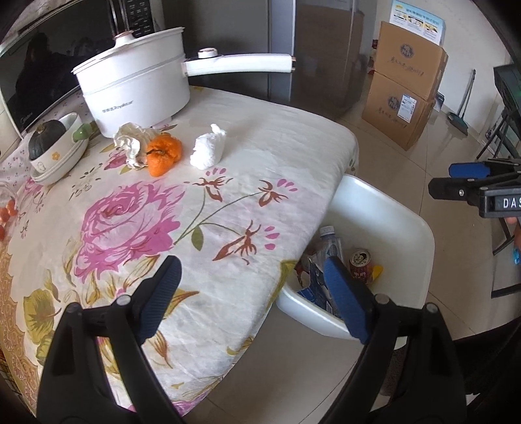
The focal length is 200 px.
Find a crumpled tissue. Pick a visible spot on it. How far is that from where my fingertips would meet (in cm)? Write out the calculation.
Where the fingertips would meet: pixel (251, 257), depth ≈ 13.1 cm
Crumpled tissue: pixel (208, 148), depth ≈ 22.9 cm
Forward = object depth − fingertip depth = 22.9 − 13.1 = 9.8 cm
Right of the fingertips ≈ -5.1 cm
Down from the fingertips ≈ -10.3 cm
Total distance = √(forward² + right² + down²) = √(9.8² + (-5.1)² + (-10.3)²) = 15.1 cm
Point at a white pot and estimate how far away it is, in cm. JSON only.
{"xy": [137, 88], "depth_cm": 24.2}
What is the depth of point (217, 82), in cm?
58.2
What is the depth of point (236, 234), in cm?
19.3
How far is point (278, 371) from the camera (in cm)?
33.0
